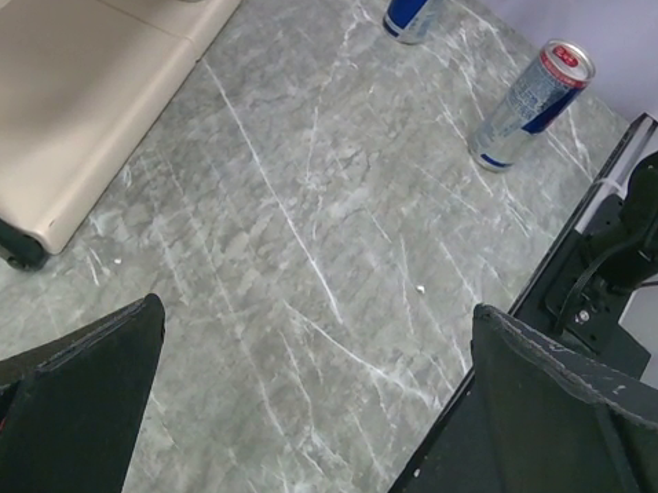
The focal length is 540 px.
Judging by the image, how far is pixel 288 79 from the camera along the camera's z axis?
0.540 m

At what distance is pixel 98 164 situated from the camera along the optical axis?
1.332 feet

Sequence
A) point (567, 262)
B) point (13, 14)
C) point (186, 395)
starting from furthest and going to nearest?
point (567, 262), point (13, 14), point (186, 395)

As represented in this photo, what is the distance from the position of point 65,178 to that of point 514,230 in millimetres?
402

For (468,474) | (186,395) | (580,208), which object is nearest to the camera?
(186,395)

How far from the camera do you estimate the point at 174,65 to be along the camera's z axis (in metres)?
0.474

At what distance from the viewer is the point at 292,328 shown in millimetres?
413

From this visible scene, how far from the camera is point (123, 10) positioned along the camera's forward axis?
0.485 meters

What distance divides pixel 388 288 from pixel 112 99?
0.273 meters

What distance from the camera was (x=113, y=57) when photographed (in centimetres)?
45.5

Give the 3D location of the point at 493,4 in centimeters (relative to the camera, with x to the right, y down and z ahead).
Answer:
(22.5, -33.0, 73.1)

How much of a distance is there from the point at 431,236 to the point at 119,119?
28.5 cm

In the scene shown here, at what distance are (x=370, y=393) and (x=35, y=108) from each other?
1.095ft

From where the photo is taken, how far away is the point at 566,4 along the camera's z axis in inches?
26.90

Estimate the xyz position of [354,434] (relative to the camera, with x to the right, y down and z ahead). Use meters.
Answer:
(0.019, 0.136, 0.387)

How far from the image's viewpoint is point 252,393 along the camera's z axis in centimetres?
38.0

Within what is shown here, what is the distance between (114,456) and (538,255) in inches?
18.92

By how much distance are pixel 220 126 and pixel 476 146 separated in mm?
260

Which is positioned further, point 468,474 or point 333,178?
point 333,178

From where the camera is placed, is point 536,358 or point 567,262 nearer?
point 536,358

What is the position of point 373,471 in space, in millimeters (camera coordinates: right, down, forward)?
(32, 159, 378)

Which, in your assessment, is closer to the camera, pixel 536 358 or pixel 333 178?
pixel 536 358

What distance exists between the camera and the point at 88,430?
10.8cm
